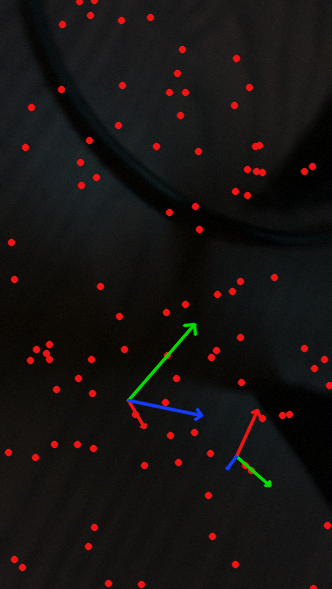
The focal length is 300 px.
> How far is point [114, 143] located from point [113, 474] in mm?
89
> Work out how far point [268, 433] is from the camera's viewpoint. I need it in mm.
99
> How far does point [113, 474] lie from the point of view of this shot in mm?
82
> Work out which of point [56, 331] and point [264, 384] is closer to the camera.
point [56, 331]
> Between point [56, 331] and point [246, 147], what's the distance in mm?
77
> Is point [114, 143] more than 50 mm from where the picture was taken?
Yes.
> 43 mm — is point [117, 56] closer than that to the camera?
No.
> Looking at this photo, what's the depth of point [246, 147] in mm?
91
